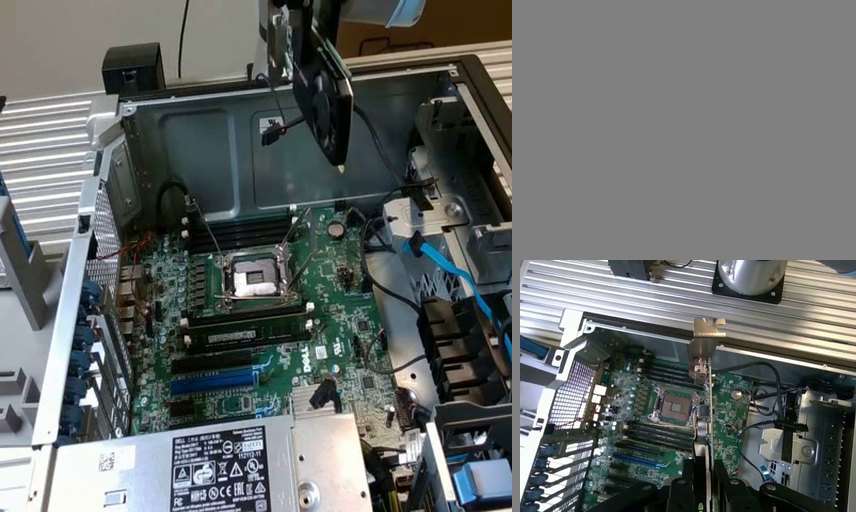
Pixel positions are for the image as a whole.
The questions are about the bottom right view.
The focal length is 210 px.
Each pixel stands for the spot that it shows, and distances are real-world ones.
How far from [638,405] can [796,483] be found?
304mm

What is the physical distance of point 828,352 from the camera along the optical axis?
0.44 meters

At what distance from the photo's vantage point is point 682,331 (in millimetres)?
282

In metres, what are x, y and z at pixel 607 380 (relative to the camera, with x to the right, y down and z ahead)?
(-0.166, -0.017, 0.428)

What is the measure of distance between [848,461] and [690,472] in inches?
11.99

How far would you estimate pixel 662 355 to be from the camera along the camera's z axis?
40.3cm

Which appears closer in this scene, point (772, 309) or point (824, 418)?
point (824, 418)

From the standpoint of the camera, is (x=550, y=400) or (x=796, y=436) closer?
(x=550, y=400)

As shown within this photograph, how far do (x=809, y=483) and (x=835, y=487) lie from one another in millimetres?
34

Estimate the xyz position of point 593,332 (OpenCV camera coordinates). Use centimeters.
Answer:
(-13.5, -8.0, 29.3)

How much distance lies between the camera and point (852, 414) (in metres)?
0.32

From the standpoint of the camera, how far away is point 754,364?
0.950 feet

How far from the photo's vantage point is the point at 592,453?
1.338 feet

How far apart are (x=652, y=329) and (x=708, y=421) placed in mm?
190

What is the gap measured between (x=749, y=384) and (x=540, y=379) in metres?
0.41

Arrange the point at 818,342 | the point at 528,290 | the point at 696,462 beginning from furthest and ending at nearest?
the point at 528,290
the point at 818,342
the point at 696,462

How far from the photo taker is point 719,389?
41.9 cm

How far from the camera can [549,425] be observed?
0.28 m

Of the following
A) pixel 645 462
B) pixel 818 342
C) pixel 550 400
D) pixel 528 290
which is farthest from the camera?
pixel 528 290

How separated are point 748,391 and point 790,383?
0.08 meters

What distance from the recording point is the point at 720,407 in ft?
1.36

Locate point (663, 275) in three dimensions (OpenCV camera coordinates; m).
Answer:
(-0.058, -0.266, 0.485)

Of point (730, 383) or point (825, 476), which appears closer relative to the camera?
point (825, 476)
